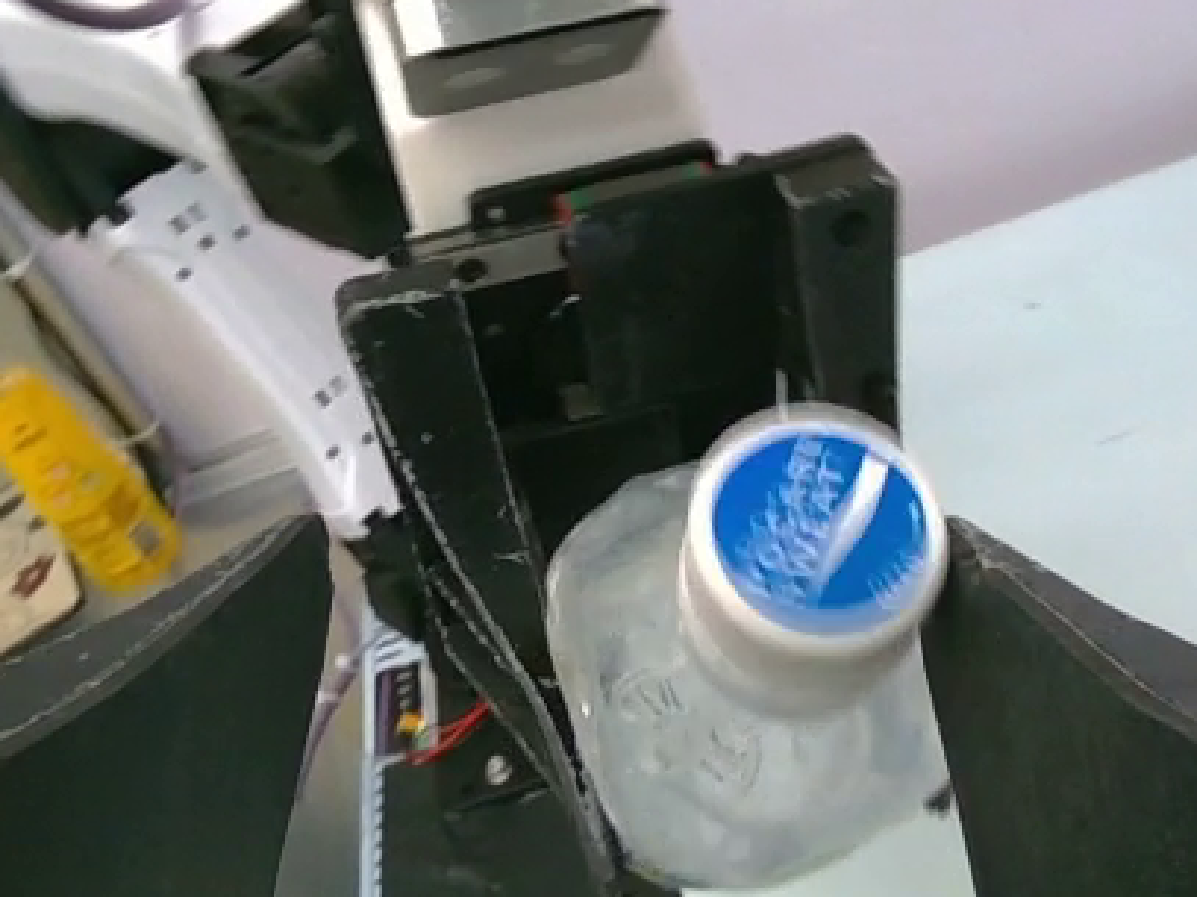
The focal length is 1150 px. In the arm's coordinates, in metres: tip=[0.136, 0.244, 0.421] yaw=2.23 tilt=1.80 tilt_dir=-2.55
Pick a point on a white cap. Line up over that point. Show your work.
White cap: at (816, 551)
Where the gripper would land: (670, 659)
Error right in the picture ~ 0.024 m
Error up in the picture ~ -0.008 m, ignoring height (the point only appears above the landing spot because of the viewpoint)
Picture right, in the arm's axes = (cos(yaw), sin(yaw)) = (cos(2.23), sin(2.23)) = (-0.612, 0.790)
Picture up, in the arm's axes = (-sin(yaw), cos(yaw)) = (-0.790, -0.612)
Move = error right * picture right + error up * picture up = 0.024 * (-0.612, 0.790) + (-0.008) * (-0.790, -0.612) = (-0.008, 0.024) m
New position = tip + move = (0.136, 0.244) + (-0.008, 0.024) = (0.128, 0.268) m
Length of the move = sqrt((-0.008)**2 + 0.024**2) = 0.025 m
Lined up already (within 0.02 m)? 0.025 >= 0.02, so no
